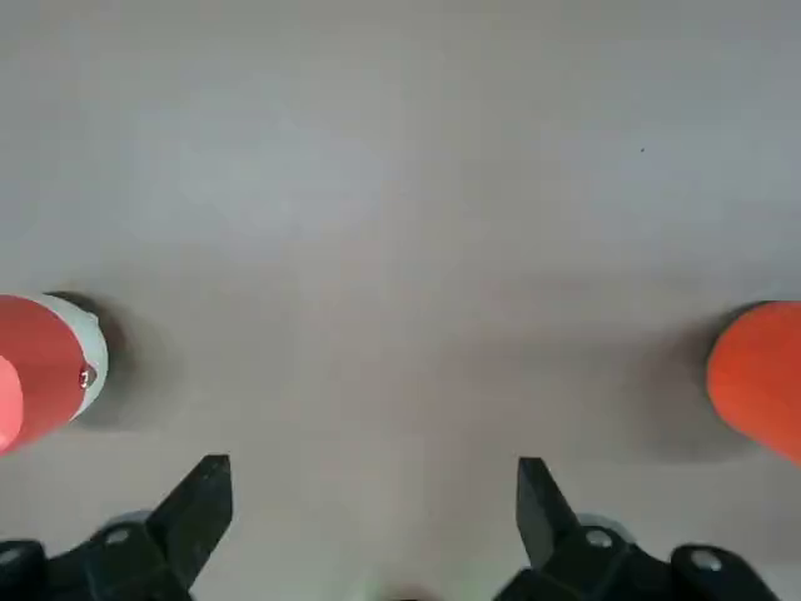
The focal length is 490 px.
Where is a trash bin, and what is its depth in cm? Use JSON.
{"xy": [760, 376], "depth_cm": 52.9}
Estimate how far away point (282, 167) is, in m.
0.614
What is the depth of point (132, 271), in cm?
64.3
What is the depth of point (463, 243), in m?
0.620
